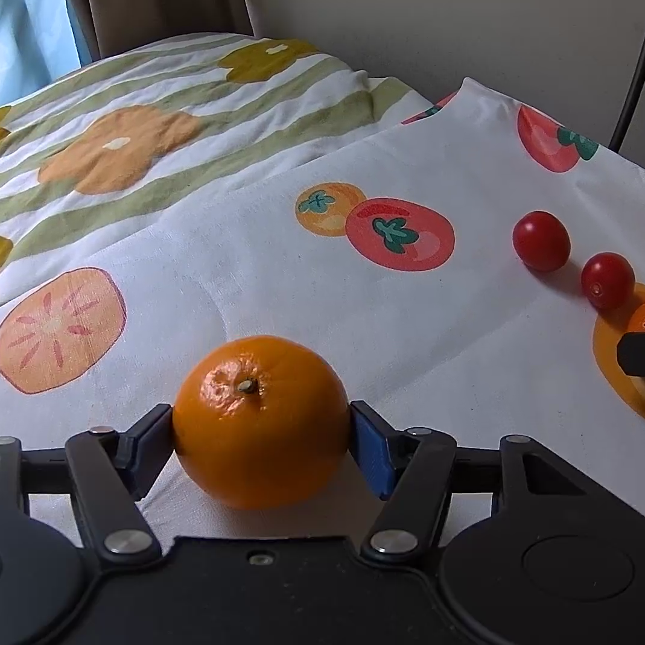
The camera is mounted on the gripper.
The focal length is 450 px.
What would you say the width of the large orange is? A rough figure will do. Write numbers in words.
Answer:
Fifty-three millimetres
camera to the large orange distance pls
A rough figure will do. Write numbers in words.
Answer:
One hundred twenty millimetres
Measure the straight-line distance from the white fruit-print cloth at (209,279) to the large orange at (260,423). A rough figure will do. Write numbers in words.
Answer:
One hundred twenty-one millimetres
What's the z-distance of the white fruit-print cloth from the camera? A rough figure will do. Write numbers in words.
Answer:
Two hundred twenty-nine millimetres
